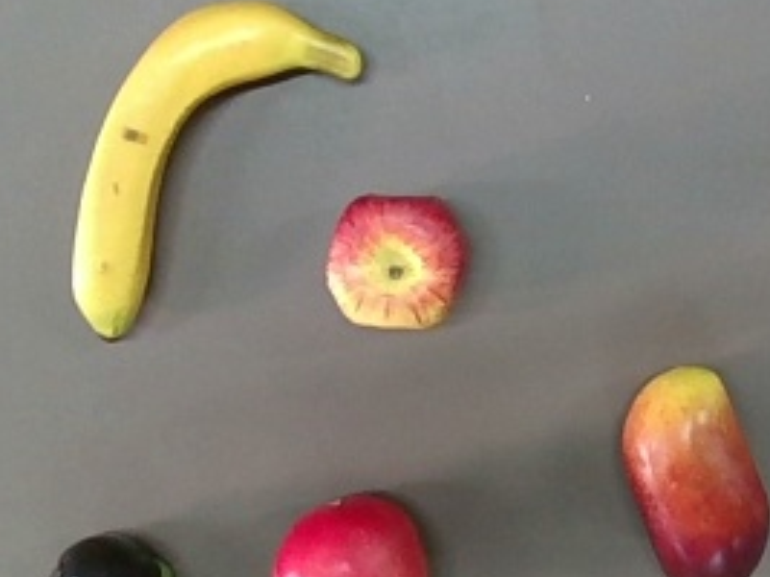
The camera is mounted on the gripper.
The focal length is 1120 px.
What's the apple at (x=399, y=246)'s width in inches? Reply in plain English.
To grasp the apple at (x=399, y=246), the gripper must open about 2.5 inches.
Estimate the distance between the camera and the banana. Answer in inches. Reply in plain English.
The depth of the banana is 20.3 inches.
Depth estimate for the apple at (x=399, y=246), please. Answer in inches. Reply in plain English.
From where the picture was taken, the apple at (x=399, y=246) is about 20.1 inches away.
